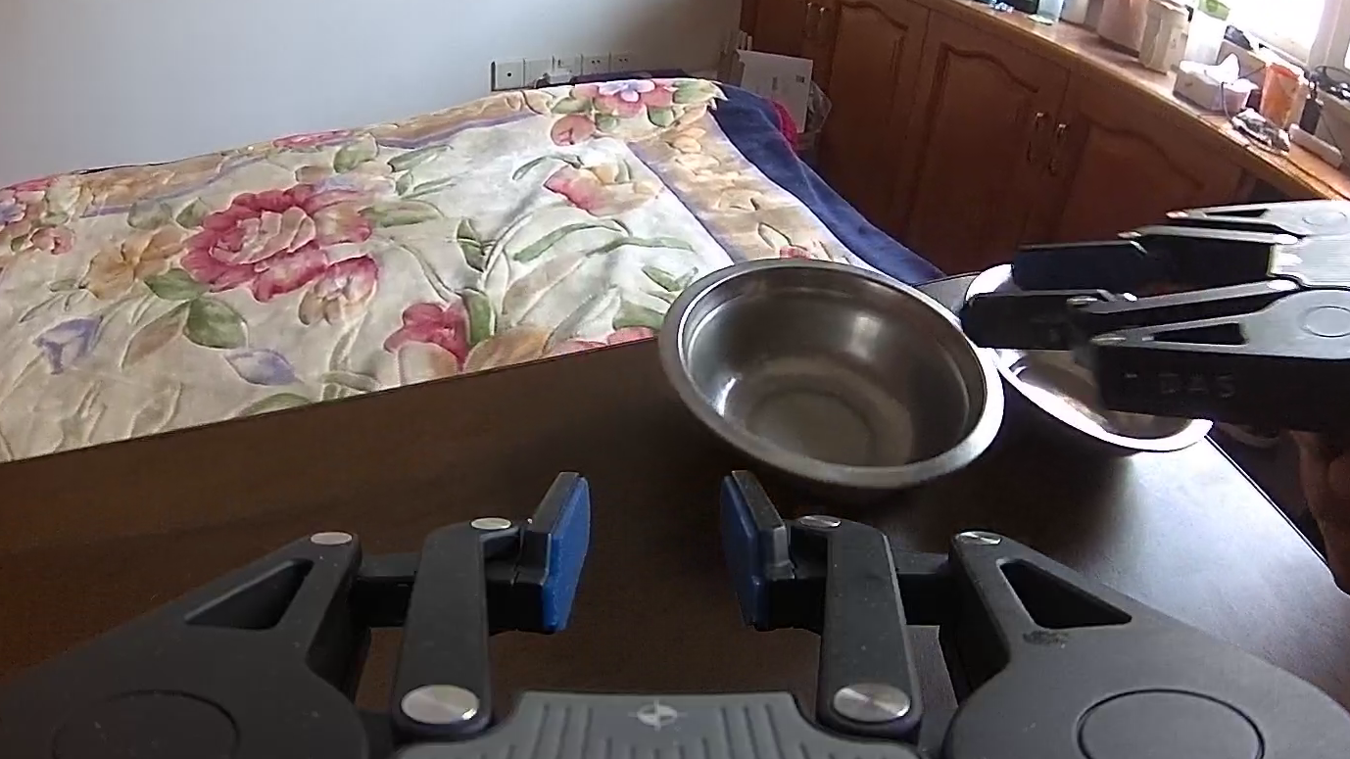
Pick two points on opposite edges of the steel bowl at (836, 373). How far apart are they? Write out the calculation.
Real size ≈ 13.0 cm
Edges: (661, 326), (999, 421)
Size in pixels = √((999 − 661)² + (421 − 326)²) = 351 px
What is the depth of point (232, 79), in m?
1.580
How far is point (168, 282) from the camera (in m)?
0.771
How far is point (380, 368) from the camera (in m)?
0.709
